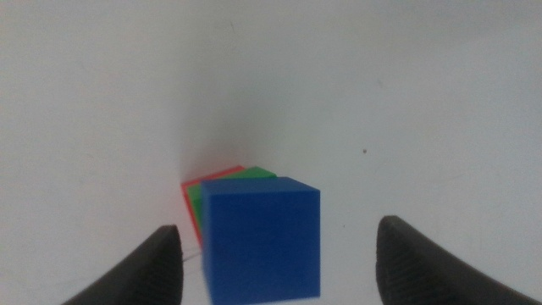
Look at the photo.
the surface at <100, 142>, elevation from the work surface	0.0 inches.
